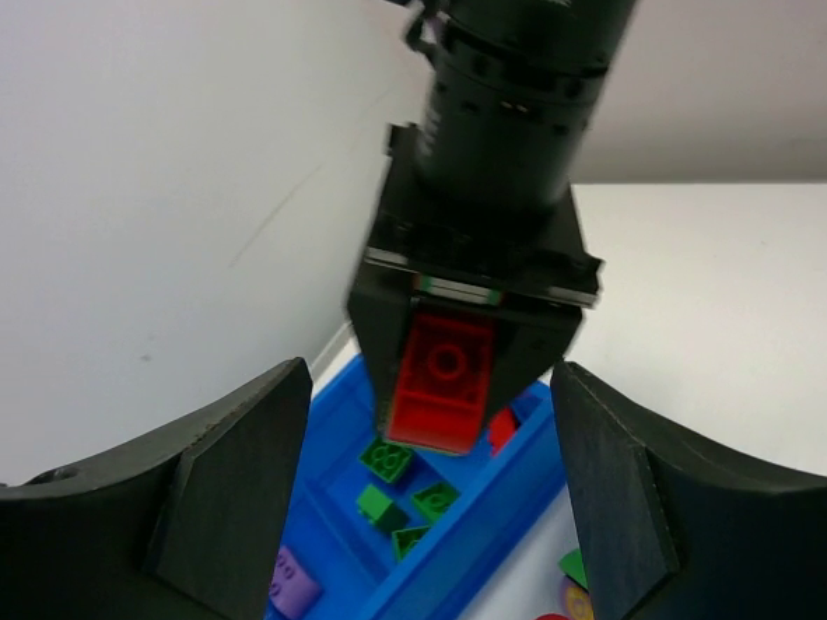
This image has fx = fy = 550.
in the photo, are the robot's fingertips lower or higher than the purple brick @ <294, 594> In the photo, the robot's fingertips appear higher than the purple brick @ <294, 594>.
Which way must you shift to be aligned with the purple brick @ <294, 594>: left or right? Easy: left.
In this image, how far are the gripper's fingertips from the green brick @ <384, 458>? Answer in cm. The fingertips are 35.0cm from the green brick @ <384, 458>.
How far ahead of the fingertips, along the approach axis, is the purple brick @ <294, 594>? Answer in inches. Roughly 0.9in.
